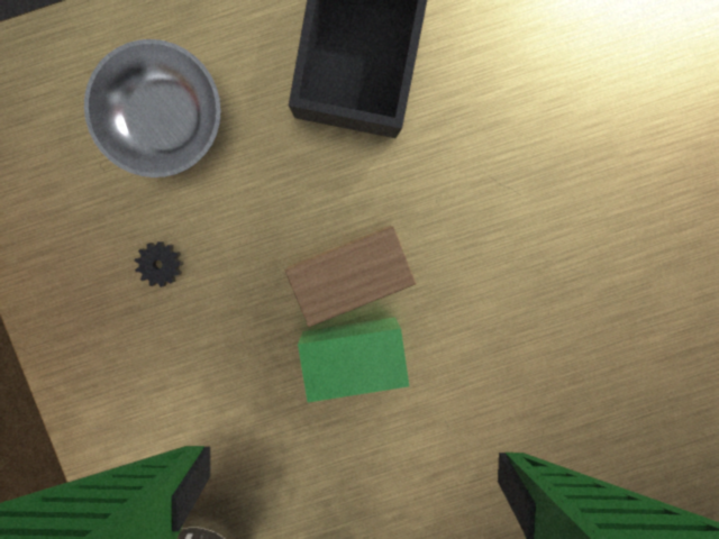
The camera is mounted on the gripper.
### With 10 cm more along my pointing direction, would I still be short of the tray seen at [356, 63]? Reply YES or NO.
YES.

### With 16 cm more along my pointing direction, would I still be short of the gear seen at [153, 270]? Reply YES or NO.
YES.

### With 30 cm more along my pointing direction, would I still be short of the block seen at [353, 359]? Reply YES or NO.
NO.

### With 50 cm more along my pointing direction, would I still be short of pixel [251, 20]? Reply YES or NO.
NO.

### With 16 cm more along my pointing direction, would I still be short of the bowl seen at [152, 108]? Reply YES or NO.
YES.

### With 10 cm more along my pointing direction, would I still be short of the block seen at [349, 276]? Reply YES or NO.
YES.

